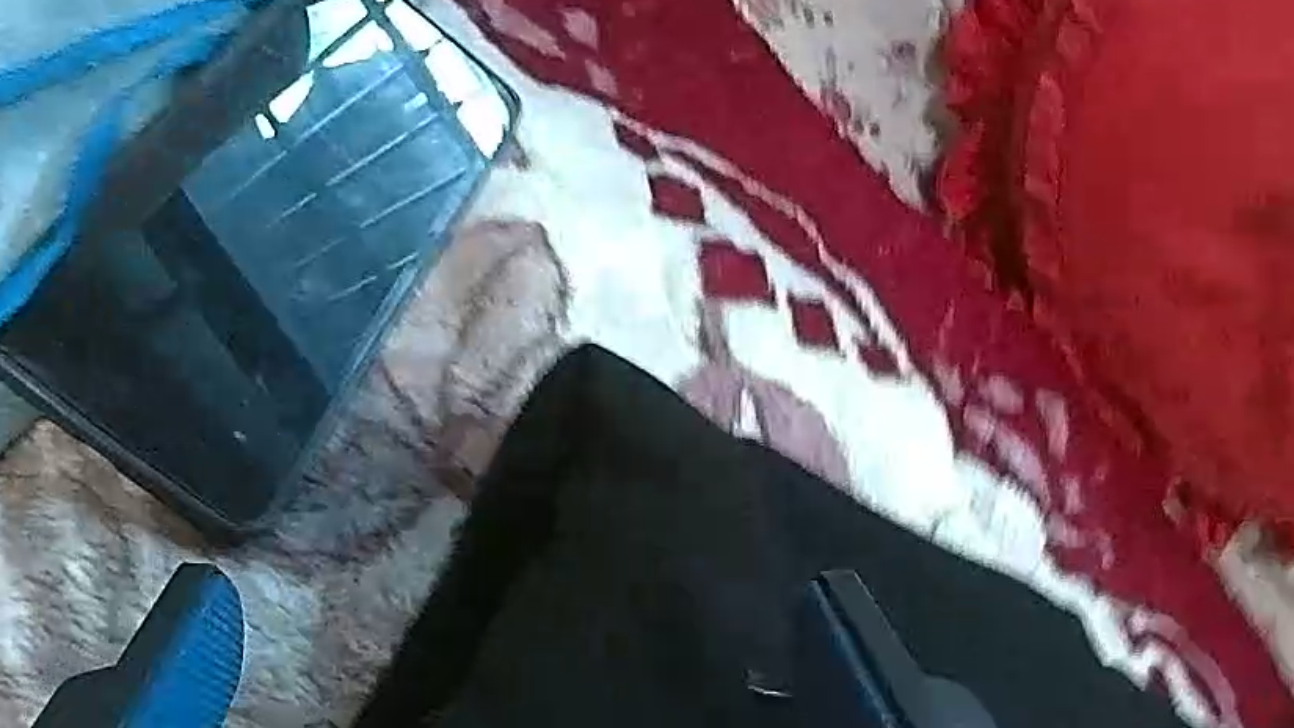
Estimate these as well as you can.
If the arm reached for the image centre instead of the dark-screened phone, which way would it need to shift to reach the dark-screened phone, right or left?
Answer:
Left
If you were moving the dark-screened phone instead, would you move it left or right, as the camera sees it, to put it dead centre?
Answer:
Right
